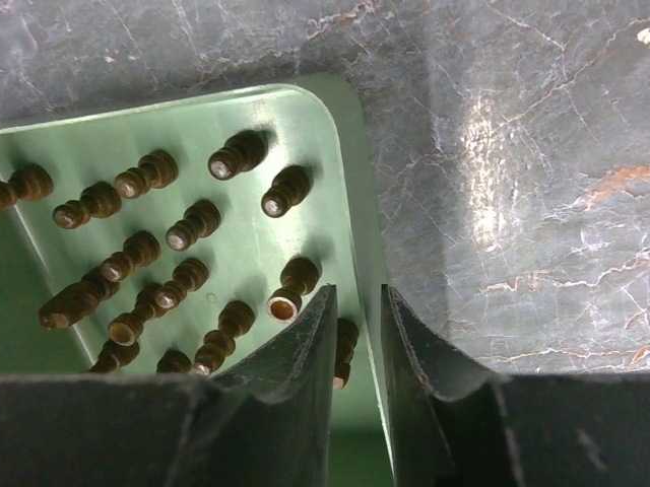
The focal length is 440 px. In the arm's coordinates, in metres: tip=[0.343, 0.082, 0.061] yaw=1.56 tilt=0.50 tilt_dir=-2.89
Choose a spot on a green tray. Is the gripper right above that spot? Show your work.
Green tray: at (11, 259)
Going straight down, the gripper lands at: (362, 278)
Error right in the image ≈ -0.173 m
Error up in the image ≈ -0.012 m, after correcting for the viewing angle (in raw pixels, the point is above the landing spot)
Image right, in the arm's axes = (cos(yaw), sin(yaw)) = (cos(1.56), sin(1.56)) = (0.011, 1.000)
Image up, in the arm's axes = (-sin(yaw), cos(yaw)) = (-1.000, 0.011)
Move = error right · image right + error up · image up = -0.173 · (0.011, 1.000) + (-0.012) · (-1.000, 0.011) = (0.010, -0.173) m
Goal = tip + move = (0.343, 0.082) + (0.010, -0.173) = (0.353, -0.091) m
Distance to move = √(0.010² + (-0.173)²) = 0.173 m
Lined up (within 0.02 m)? 0.173 ≥ 0.02, so no
